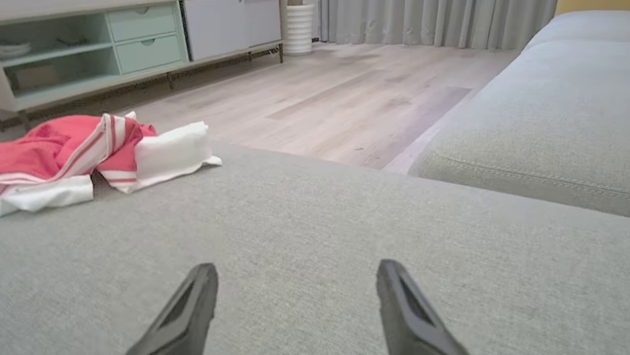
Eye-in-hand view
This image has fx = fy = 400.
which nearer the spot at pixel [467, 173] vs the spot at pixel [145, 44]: the spot at pixel [467, 173]
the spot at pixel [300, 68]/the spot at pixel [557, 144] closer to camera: the spot at pixel [557, 144]
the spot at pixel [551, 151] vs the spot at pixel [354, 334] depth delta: 32.3 cm
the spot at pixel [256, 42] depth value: 289.4 cm
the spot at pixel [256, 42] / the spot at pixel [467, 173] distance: 259.6 cm
